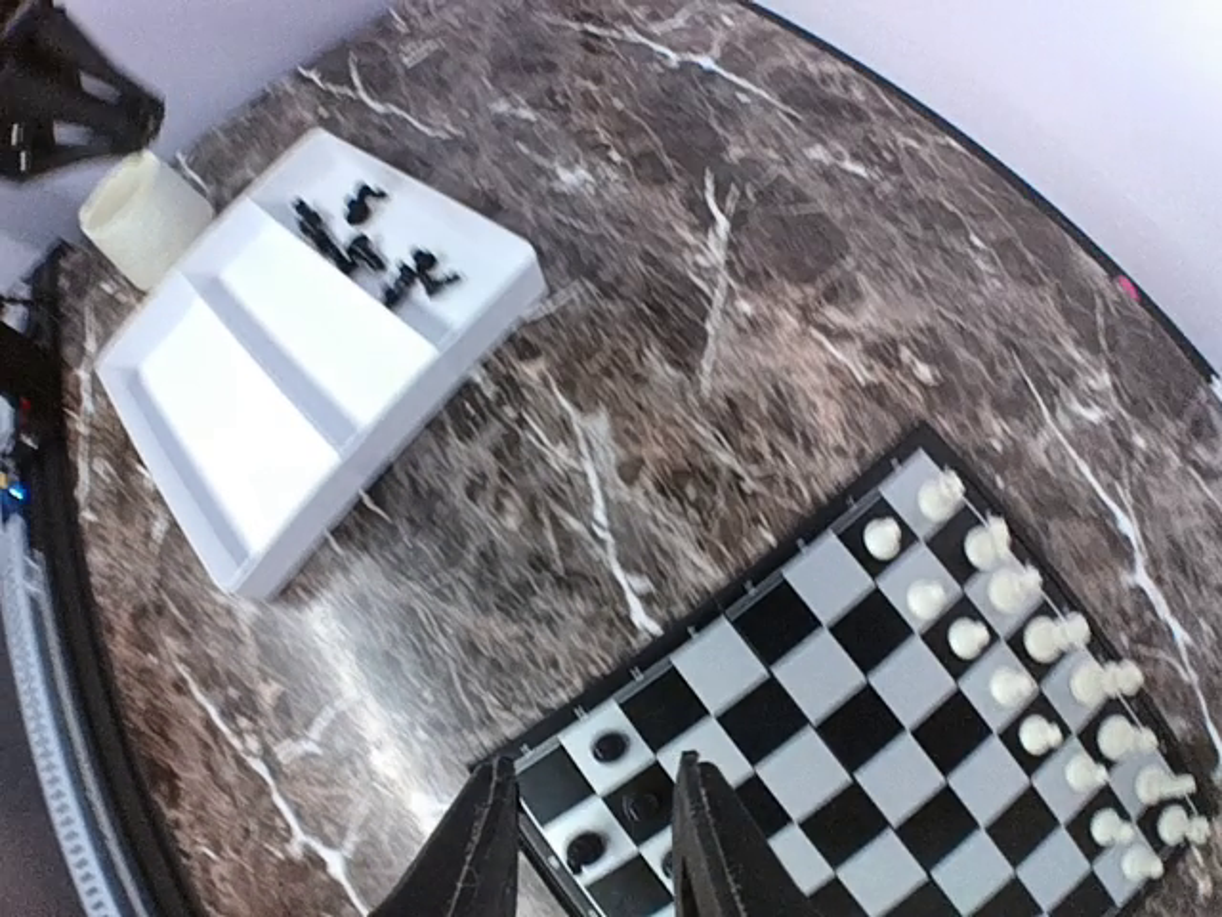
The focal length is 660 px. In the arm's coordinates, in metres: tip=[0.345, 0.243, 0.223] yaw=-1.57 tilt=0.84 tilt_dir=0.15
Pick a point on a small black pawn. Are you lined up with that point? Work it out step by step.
Small black pawn: at (587, 849)
Where the gripper would land, going straight down: (666, 738)
Offset right in the picture ≈ -0.036 m
Offset up in the picture ≈ -0.052 m
Picture right, in the arm's axes = (cos(yaw), sin(yaw)) = (cos(-1.57), sin(-1.57)) = (0.001, -1.000)
Picture up, in the arm's axes = (-sin(yaw), cos(yaw)) = (1.000, 0.001)
Move = offset right · picture right + offset up · picture up = -0.036 · (0.001, -1.000) + (-0.052) · (1.000, 0.001) = (-0.052, 0.036) m
Goal = tip + move = (0.345, 0.243) + (-0.052, 0.036) = (0.293, 0.279) m
Length of the move = √((-0.052)² + 0.036²) = 0.063 m
Lined up (within 0.02 m)? 0.063 ≥ 0.02, so no
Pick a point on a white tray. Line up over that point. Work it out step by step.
White tray: at (264, 381)
Where the gripper would land, going straight down: (666, 738)
Offset right in the picture ≈ -0.265 m
Offset up in the picture ≈ 0.216 m
Picture right, in the arm's axes = (cos(yaw), sin(yaw)) = (cos(-1.57), sin(-1.57)) = (0.001, -1.000)
Picture up, in the arm's axes = (-sin(yaw), cos(yaw)) = (1.000, 0.001)
Move = offset right · picture right + offset up · picture up = -0.265 · (0.001, -1.000) + 0.216 · (1.000, 0.001) = (0.216, 0.265) m
Goal = tip + move = (0.345, 0.243) + (0.216, 0.265) = (0.561, 0.508) m
Length of the move = √(0.216² + 0.265²) = 0.342 m
Lined up before the move (within 0.02 m)? 0.342 ≥ 0.02, so no
